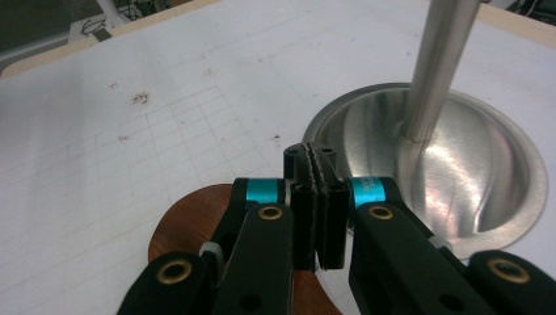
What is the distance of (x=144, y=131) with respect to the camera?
251 mm

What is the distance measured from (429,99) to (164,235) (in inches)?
6.48

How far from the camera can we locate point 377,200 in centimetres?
7.4

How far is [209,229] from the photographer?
0.548ft

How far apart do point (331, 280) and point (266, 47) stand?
0.830 ft

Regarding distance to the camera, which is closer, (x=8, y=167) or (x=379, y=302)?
(x=379, y=302)

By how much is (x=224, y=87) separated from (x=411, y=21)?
21.4cm

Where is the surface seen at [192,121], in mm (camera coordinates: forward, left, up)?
(250, 75, 31)

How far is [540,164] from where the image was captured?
0.168 m

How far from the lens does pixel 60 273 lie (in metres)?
0.173

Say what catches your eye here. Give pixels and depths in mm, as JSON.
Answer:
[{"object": "spoon bowl", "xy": [190, 222], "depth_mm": 169}]

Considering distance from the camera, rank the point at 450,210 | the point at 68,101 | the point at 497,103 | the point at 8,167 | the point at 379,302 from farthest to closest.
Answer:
the point at 68,101 > the point at 8,167 > the point at 497,103 > the point at 450,210 > the point at 379,302

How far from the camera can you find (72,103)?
0.301 m

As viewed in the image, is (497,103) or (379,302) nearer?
(379,302)

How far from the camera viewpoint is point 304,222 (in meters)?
0.077

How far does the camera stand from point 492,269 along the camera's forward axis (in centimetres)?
5.1

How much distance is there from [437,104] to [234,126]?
0.489ft

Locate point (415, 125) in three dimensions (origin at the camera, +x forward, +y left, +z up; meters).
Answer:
(0.168, -0.081, 0.019)
